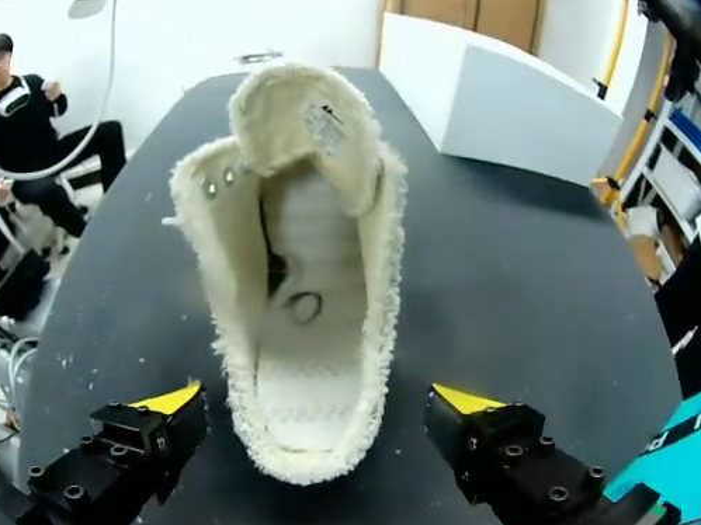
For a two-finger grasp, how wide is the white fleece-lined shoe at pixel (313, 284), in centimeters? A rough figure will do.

It's about 8 centimeters across.

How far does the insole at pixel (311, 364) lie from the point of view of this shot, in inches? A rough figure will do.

The depth is 6 inches.

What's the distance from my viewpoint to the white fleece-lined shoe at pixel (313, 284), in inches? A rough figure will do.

About 7 inches.

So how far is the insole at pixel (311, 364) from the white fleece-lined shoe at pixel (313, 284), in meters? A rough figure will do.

Straight line: 0.05 meters.

